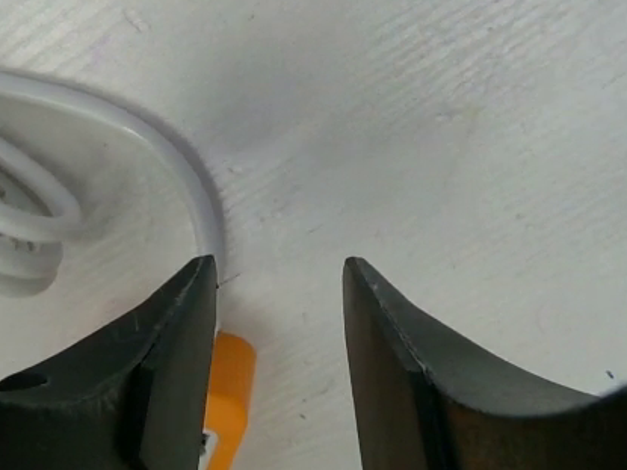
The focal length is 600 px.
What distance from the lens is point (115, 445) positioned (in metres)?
0.064

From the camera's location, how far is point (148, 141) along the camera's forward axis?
0.177 m

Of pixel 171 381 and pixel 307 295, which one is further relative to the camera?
pixel 307 295

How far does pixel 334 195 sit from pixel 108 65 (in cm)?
7.8

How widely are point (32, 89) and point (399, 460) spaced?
0.147 m

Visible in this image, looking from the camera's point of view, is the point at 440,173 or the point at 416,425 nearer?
the point at 416,425

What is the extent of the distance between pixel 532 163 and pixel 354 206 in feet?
0.182

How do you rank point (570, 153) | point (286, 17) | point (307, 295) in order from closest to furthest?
1. point (286, 17)
2. point (570, 153)
3. point (307, 295)

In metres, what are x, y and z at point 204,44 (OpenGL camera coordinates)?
(-0.031, 0.054, -0.164)

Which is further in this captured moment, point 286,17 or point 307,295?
point 307,295

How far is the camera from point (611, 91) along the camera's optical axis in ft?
0.567

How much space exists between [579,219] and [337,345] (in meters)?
0.091

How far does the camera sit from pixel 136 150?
178mm

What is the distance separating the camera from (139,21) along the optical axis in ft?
0.526

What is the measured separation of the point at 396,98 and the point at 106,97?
0.085 metres

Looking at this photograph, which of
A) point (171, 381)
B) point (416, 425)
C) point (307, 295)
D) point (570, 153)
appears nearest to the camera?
point (416, 425)

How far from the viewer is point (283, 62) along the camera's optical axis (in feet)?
0.547

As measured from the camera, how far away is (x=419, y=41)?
165mm

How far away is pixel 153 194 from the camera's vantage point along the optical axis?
18.5cm

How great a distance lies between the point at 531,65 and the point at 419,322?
0.101 metres

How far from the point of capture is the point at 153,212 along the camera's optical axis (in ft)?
0.619

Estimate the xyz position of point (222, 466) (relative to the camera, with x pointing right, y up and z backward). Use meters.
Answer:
(-0.030, -0.076, -0.199)

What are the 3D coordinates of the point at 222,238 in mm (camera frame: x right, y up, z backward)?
(-30, -1, -193)
